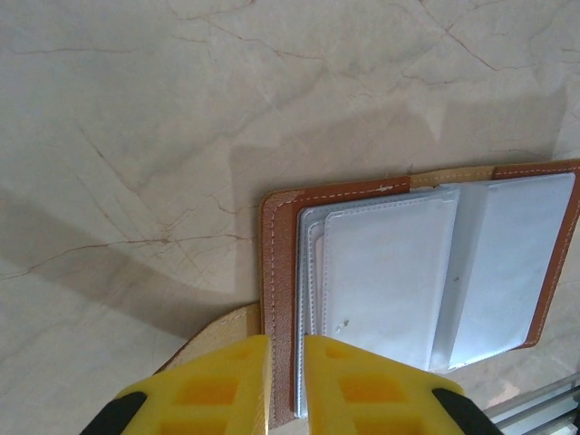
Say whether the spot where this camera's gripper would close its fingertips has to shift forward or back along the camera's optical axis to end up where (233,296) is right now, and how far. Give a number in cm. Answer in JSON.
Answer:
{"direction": "forward", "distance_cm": 3.0}

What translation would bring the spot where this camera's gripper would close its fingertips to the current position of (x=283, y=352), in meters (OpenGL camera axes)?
(-0.001, -0.015, -0.040)

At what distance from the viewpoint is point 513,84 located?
14.0 centimetres

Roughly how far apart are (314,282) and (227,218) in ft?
0.123

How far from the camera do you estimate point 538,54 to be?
0.140m

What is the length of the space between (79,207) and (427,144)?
118 mm

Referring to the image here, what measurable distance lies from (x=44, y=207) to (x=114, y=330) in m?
0.043

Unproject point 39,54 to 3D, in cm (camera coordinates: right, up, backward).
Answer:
(-5.5, 3.7, -7.9)

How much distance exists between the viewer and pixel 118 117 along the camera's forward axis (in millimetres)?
90

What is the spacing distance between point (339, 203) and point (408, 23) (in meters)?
0.061

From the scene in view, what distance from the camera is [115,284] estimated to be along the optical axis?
4.12 inches

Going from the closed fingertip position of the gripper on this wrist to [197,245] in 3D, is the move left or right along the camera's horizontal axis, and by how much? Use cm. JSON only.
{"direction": "left", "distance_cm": 2.8}

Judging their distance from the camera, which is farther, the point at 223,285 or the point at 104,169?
the point at 223,285

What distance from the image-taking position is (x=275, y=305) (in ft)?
0.407

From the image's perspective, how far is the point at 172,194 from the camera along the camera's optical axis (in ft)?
0.335

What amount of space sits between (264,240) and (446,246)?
0.246 feet

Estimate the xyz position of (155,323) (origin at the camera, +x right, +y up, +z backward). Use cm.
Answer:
(-4.2, -3.4, -11.4)

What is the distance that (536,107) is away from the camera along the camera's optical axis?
0.492 ft

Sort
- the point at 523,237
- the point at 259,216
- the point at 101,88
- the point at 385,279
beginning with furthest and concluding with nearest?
1. the point at 523,237
2. the point at 385,279
3. the point at 259,216
4. the point at 101,88

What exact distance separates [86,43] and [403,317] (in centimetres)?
13.9

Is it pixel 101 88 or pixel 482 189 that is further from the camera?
pixel 482 189

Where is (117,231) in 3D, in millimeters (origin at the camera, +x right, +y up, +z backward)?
(-47, -4, -100)

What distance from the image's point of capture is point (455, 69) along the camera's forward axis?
0.413 ft

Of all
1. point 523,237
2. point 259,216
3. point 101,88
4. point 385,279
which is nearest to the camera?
point 101,88

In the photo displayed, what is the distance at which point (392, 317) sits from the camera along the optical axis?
141mm

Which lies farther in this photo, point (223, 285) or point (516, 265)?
point (516, 265)

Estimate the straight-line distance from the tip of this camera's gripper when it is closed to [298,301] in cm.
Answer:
3.4
